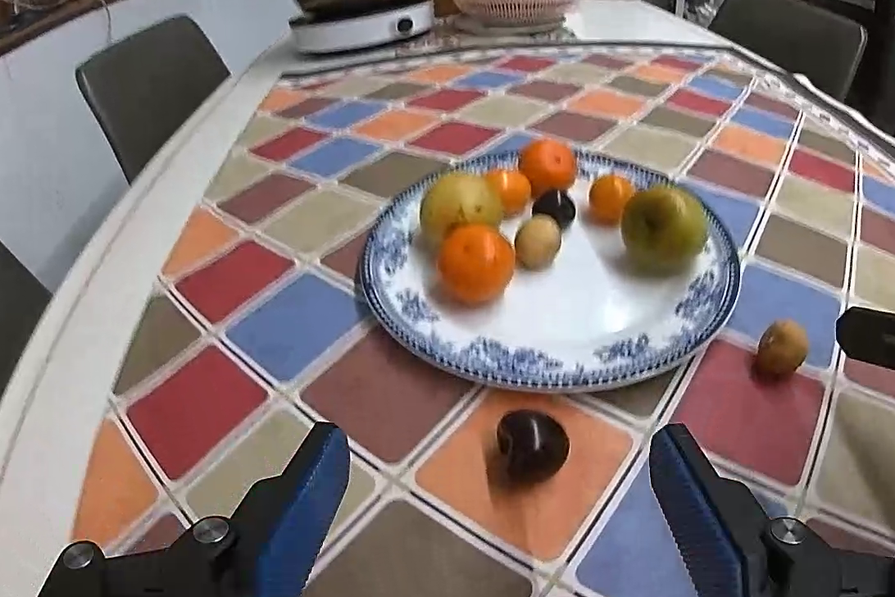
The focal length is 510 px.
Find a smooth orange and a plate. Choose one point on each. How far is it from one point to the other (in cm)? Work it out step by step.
Smooth orange: pixel (474, 258), depth ≈ 24.4 cm
Plate: pixel (588, 321), depth ≈ 25.0 cm
Offset in the image plane ≈ 6.5 cm
Depth offset = 25.0 - 24.4 = 0.6 cm
Distance = sqrt(offset in the image plane^2 + depth offset^2) = sqrt(6.5^2 + 0.6^2) = 6.5 cm
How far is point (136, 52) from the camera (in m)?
0.617
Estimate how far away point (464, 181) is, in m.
0.275
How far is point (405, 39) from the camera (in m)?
0.738
